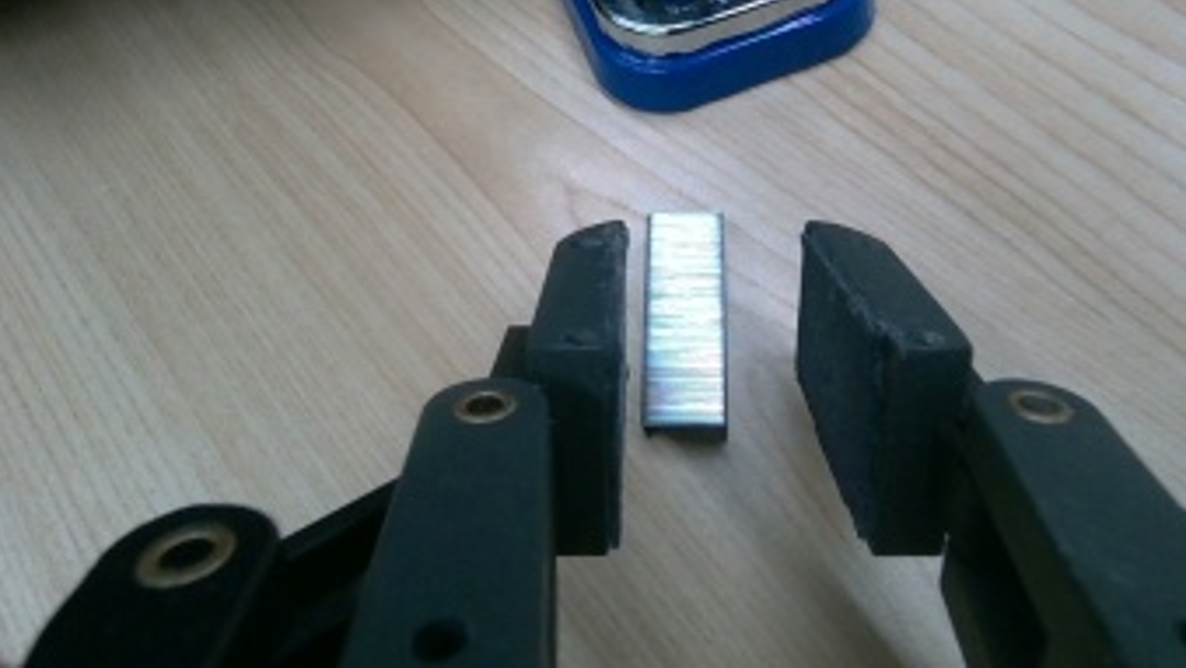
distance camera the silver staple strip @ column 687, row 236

11.3 cm

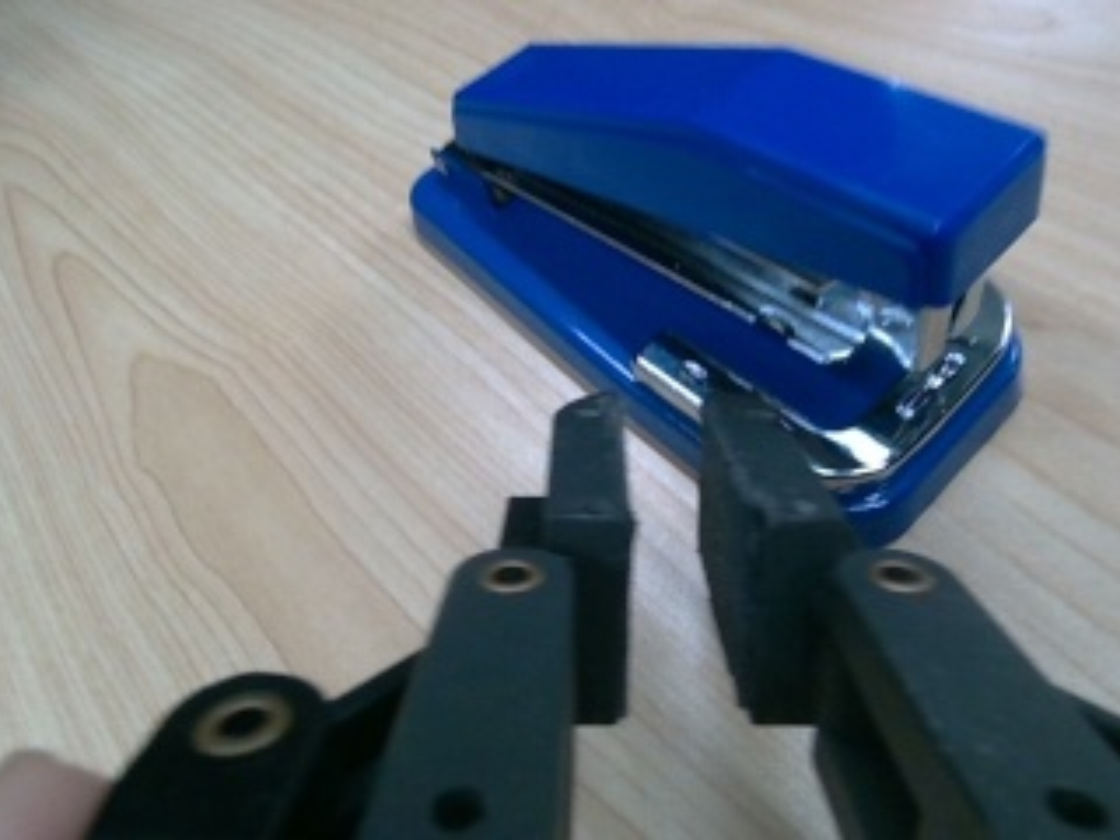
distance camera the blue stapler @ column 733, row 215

9.5 cm

